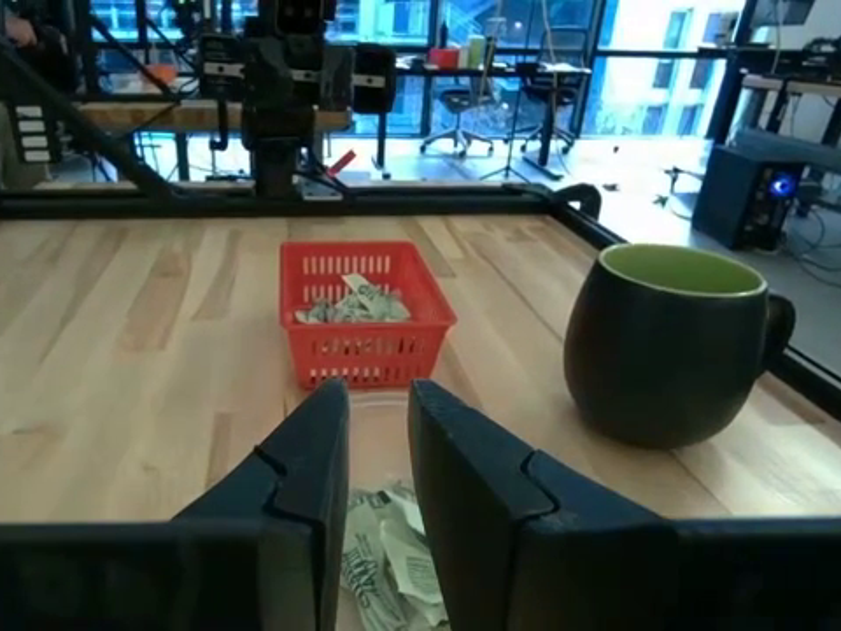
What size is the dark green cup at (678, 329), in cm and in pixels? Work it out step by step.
Real size ~ 12.4 cm
Edge pixels: (633, 443), (709, 253)
Apparent size = sqrt((709 - 633)**2 + (443 - 253)**2) = 205 px
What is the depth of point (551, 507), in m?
0.061
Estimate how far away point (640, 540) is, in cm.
4.0
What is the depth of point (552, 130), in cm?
409.4
